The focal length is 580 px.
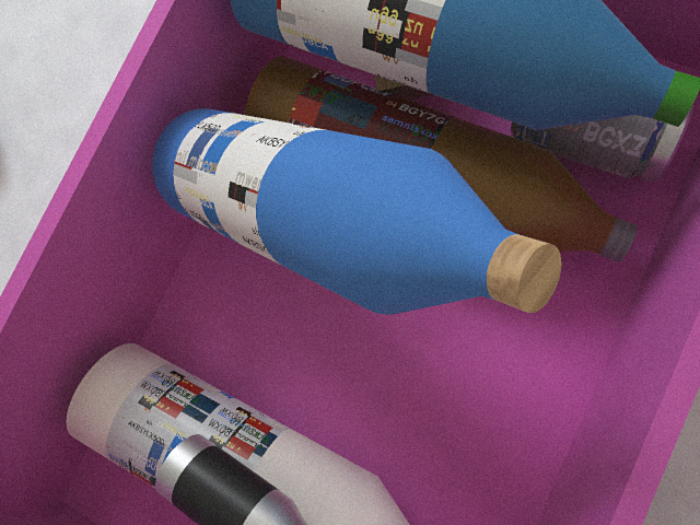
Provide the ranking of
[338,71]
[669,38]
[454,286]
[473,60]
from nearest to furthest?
1. [454,286]
2. [473,60]
3. [669,38]
4. [338,71]

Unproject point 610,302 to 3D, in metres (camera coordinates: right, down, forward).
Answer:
(0.209, 0.032, 0.467)

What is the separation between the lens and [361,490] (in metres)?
0.412

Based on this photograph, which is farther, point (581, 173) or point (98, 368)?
point (581, 173)

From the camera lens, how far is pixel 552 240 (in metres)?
0.424

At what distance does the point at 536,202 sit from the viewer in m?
0.410

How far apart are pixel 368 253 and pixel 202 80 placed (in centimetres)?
27.5

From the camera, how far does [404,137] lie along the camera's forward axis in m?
0.434

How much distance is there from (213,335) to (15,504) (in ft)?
0.670

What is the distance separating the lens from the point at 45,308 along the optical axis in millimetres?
410

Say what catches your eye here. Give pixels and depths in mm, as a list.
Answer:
- bottle (349, 212): 268 mm

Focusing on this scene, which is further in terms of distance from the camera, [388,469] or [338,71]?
[338,71]

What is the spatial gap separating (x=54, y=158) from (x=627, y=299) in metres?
0.562

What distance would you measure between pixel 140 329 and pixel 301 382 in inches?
6.22

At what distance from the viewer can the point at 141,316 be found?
1.725ft

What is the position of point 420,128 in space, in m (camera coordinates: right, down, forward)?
(0.053, -0.100, 0.435)

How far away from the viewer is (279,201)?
30.9 centimetres

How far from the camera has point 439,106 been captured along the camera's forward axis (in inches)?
20.71
